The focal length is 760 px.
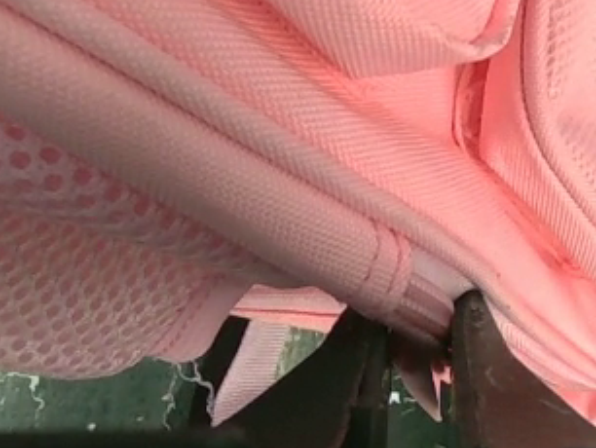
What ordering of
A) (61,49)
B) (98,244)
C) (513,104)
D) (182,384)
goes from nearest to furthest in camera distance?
(61,49)
(98,244)
(513,104)
(182,384)

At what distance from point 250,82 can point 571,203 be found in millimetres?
85

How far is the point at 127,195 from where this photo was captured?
4.95 inches

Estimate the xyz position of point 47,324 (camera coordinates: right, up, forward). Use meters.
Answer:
(-0.041, -0.017, 0.136)

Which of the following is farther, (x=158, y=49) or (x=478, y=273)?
(x=478, y=273)

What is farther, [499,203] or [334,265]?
[499,203]

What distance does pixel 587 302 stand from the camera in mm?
175

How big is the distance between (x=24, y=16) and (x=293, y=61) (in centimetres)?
4.0

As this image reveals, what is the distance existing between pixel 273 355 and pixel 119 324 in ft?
0.37

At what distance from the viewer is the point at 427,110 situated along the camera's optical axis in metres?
0.15

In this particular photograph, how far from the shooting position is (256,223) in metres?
0.12

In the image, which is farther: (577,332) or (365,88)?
(577,332)

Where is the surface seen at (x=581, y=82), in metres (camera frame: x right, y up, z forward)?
(0.065, 0.033, 0.167)

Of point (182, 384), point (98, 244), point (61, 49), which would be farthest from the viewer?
point (182, 384)

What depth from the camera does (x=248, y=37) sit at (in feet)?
0.39

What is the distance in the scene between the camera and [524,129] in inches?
6.19

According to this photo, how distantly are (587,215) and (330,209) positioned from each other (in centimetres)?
7.6

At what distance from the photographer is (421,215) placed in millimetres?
130

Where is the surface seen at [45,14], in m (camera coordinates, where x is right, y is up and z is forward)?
(-0.032, 0.027, 0.104)

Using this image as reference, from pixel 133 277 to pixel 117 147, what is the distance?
3.5 cm

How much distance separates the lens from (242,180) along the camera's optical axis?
0.382 ft

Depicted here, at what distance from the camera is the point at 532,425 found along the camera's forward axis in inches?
3.11
